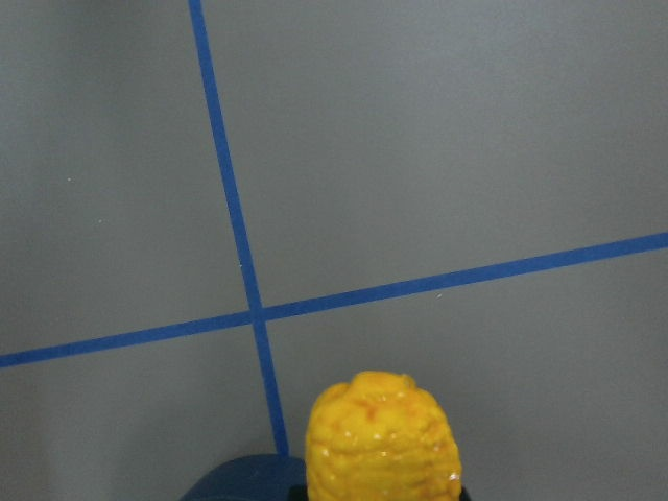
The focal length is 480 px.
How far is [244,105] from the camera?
36.5cm

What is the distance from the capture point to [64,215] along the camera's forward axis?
0.387 meters

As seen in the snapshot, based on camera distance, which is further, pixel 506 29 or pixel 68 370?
pixel 68 370

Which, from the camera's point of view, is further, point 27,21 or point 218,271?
point 27,21

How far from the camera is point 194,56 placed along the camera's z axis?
373mm

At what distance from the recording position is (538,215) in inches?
12.97

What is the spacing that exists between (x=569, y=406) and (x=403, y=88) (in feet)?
0.813

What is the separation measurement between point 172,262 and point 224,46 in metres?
0.171

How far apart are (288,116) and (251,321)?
156mm

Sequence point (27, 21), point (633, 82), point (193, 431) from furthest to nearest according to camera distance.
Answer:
point (27, 21)
point (193, 431)
point (633, 82)

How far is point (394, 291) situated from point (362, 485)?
206 millimetres

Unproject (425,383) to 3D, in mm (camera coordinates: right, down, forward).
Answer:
(64, 95, 338)

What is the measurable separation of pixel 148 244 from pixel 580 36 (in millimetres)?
347

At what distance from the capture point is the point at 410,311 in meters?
0.341

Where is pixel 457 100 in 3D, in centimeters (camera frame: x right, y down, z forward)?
(8.7, -10.5, 34.0)

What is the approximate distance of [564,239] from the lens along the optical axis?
326mm

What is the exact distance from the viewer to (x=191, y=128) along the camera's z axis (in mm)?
372

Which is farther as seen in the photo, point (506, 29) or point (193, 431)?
point (193, 431)

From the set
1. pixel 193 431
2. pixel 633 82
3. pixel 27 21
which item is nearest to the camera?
pixel 633 82

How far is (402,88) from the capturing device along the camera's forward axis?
0.347m

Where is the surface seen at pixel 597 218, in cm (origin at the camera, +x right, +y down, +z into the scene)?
(17.7, -2.0, 32.3)

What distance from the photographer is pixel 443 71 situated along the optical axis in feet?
1.123

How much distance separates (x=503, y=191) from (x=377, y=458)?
0.238 metres
